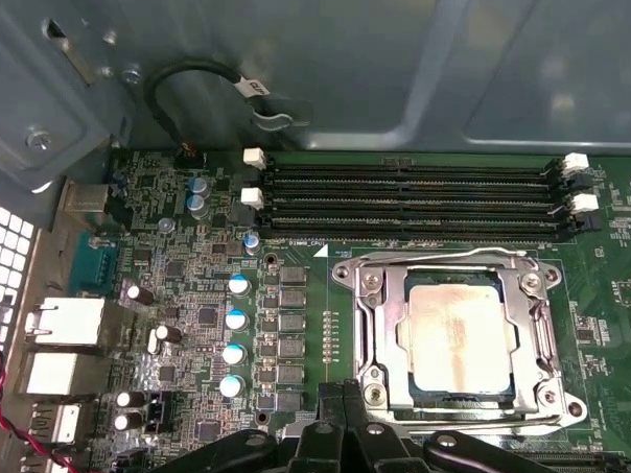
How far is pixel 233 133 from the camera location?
0.640 feet

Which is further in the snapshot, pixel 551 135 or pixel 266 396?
pixel 551 135

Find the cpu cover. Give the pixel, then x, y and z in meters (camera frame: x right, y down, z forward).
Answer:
[391, 332], at (0.031, 0.040, 0.170)

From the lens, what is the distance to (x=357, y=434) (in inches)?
4.20

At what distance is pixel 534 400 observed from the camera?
0.532ft

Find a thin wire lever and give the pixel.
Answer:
[433, 258]

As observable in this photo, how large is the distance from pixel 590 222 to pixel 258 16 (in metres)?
0.16

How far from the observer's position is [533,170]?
0.20 meters

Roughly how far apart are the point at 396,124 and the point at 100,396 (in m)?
0.17

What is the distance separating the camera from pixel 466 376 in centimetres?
16.3

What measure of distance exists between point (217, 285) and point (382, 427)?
10.1 centimetres

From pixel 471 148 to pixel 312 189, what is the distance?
82 mm

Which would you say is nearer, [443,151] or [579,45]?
[579,45]

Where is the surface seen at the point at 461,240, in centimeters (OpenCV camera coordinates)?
(6.7, 0.2, 19.0)

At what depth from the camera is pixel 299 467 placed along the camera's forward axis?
8.4 centimetres

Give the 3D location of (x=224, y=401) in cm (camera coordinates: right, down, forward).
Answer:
(-3.7, 6.7, 16.7)

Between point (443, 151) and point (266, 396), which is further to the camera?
point (443, 151)

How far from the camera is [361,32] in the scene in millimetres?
144

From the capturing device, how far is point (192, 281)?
0.604 feet
